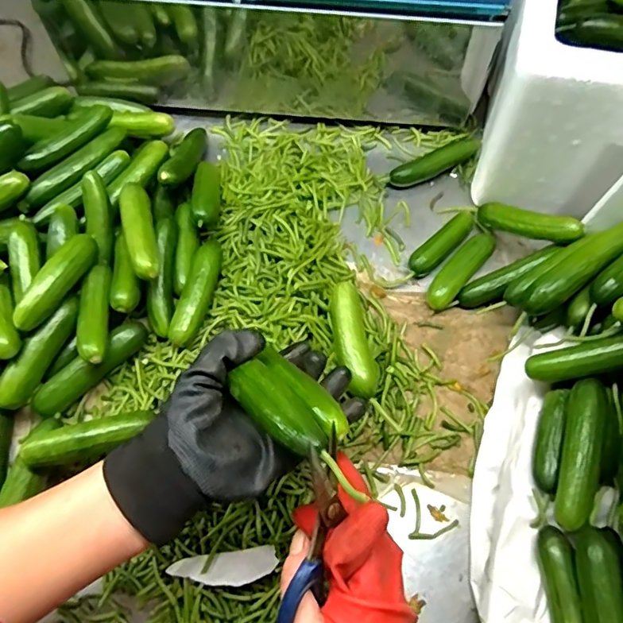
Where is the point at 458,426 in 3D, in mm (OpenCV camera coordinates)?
(141, 110, 466)

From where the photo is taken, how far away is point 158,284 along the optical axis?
18.71 inches

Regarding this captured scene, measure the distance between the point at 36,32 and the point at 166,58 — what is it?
23.2 cm

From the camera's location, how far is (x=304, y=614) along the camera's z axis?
0.945ft

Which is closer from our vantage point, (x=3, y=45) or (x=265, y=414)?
(x=265, y=414)

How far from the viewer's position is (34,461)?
15.42 inches

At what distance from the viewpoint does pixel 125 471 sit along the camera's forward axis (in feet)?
0.953

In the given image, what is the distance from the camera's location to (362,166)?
59.5cm

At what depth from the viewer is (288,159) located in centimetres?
58.2

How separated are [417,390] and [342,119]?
36.3 centimetres

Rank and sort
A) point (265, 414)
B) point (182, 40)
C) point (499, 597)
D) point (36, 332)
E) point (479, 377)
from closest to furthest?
point (265, 414) → point (499, 597) → point (36, 332) → point (479, 377) → point (182, 40)

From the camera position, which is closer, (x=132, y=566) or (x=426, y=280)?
(x=132, y=566)

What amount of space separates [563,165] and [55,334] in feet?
1.691

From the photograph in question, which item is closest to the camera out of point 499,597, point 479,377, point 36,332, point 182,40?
point 499,597

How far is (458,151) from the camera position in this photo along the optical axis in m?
0.587

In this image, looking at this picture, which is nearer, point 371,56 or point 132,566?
point 132,566

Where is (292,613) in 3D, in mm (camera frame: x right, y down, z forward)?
(-11, 177, 284)

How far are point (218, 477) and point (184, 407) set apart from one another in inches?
1.87

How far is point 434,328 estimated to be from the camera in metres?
0.512

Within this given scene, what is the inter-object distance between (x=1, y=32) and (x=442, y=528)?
82.8 cm

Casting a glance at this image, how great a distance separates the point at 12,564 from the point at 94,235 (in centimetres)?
30.4

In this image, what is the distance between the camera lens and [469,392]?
1.585ft

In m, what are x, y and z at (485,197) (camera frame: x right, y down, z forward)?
(0.200, -0.131, 0.556)
